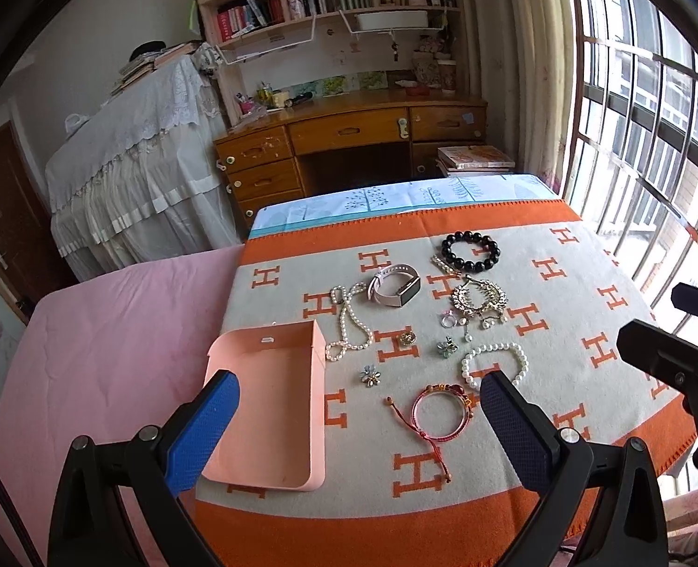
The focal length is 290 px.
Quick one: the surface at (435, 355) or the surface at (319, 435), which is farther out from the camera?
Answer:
the surface at (435, 355)
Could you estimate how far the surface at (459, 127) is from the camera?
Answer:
100.5 centimetres
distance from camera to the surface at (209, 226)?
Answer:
125.4 centimetres
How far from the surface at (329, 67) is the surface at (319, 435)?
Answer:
167.0 centimetres
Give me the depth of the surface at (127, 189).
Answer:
106.4 centimetres
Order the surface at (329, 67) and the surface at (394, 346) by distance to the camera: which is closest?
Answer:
the surface at (394, 346)
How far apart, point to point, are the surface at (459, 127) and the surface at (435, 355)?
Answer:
107.5 centimetres
